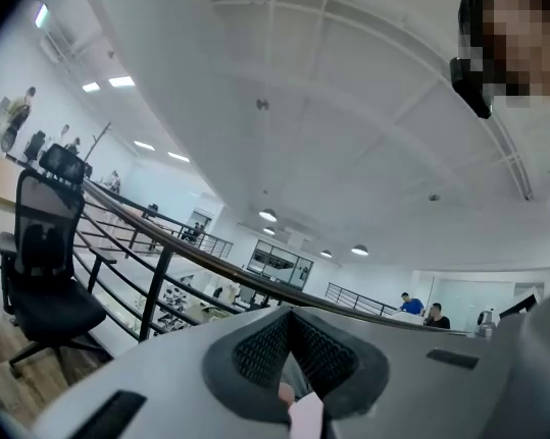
**distance from camera to the surface at (208, 122)?
A. 1.3 meters
B. 2.4 meters**
B.

**Determine whether the surface at (207, 159) or the surface at (302, 99) is closer to the camera.
A. the surface at (302, 99)
B. the surface at (207, 159)**
A.

**how far is the surface at (163, 210) from the surface at (207, 159) in real life
A. 4.9 meters
B. 1.7 meters
C. 3.5 meters
D. 2.4 meters**
C.

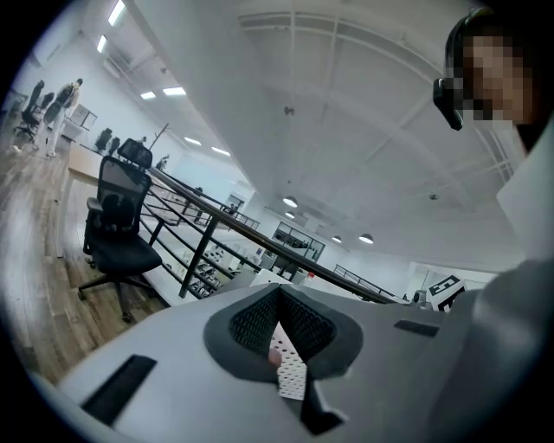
**distance from camera to the surface at (214, 109)?
A. 1.7 meters
B. 3.6 meters**
A.

**Determine whether the surface at (344, 194) or the surface at (258, 150) is closer to the camera.
A. the surface at (258, 150)
B. the surface at (344, 194)**
A.

**how far is the surface at (274, 280) from the surface at (344, 194) in real life
A. 43.1 meters
B. 9.9 meters
C. 4.8 meters
D. 20.7 meters**
C.

